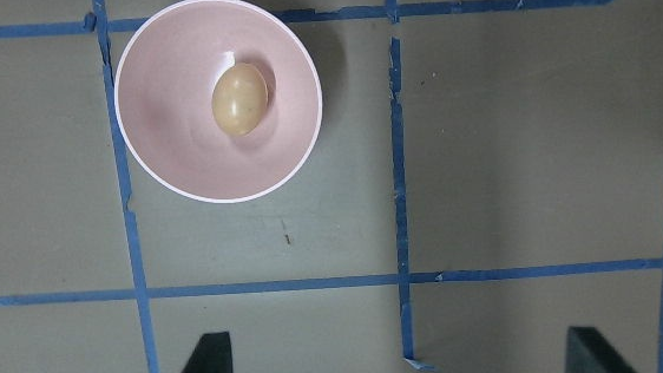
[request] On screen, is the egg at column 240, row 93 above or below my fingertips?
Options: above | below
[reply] above
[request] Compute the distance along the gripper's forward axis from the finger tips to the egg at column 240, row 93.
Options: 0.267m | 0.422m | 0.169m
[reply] 0.267m
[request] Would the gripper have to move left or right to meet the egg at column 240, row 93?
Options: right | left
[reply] left
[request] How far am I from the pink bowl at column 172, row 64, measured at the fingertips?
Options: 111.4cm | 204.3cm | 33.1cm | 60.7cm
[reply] 33.1cm
